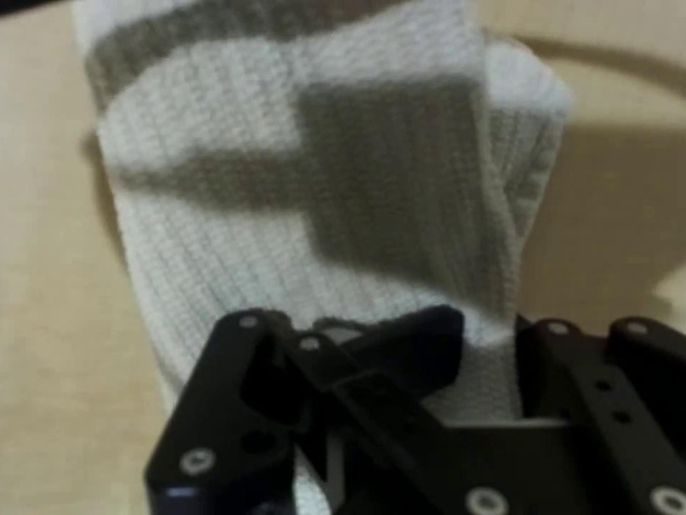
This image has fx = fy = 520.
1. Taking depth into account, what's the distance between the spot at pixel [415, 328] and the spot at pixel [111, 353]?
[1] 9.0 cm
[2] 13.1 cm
[1] 9.0 cm
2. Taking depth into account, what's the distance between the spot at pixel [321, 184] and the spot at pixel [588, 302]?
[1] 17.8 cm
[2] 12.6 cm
[2] 12.6 cm
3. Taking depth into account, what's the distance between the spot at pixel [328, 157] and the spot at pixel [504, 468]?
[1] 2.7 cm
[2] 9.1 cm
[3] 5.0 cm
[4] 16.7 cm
[2] 9.1 cm
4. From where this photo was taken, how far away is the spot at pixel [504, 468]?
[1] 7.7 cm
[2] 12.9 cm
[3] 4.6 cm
[1] 7.7 cm
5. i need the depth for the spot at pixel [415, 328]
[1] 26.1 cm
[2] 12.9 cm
[2] 12.9 cm
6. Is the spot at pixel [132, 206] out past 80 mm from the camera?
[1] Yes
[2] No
[1] Yes
